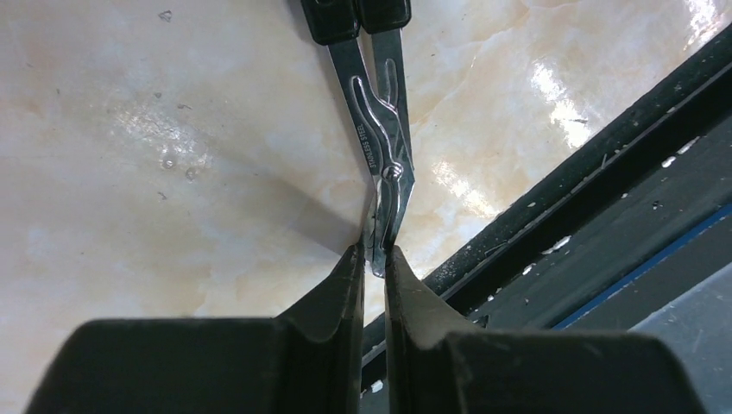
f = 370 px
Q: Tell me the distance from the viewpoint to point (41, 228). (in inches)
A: around 4.4 in
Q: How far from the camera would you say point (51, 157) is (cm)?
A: around 10.1 cm
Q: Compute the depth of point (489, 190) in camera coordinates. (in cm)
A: around 14.9 cm
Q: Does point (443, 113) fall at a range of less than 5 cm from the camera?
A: nope
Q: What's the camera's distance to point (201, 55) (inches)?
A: around 3.8 in
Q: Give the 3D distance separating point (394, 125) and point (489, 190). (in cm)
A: around 5.4 cm
